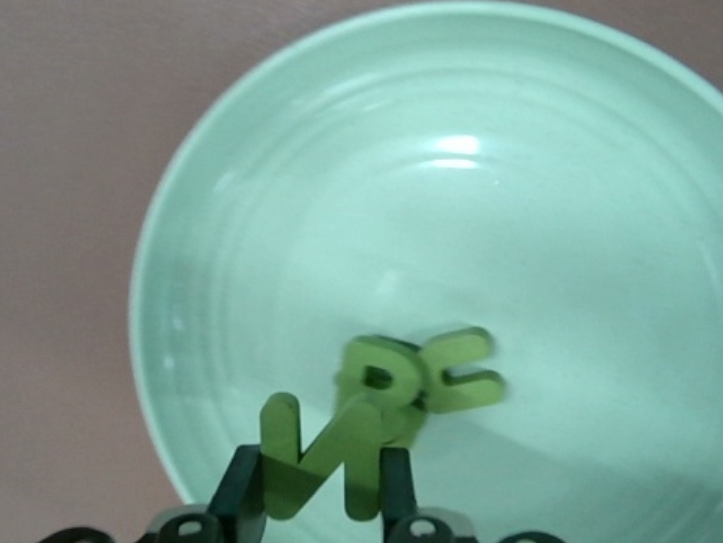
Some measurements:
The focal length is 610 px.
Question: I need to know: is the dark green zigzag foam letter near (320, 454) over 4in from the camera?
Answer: Yes

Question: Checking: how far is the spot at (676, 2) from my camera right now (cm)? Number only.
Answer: 16

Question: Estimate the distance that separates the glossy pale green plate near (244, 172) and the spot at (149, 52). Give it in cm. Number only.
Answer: 6

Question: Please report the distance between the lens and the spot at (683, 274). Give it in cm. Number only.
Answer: 17

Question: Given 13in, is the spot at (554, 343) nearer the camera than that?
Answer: Yes

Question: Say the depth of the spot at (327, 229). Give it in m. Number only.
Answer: 0.20

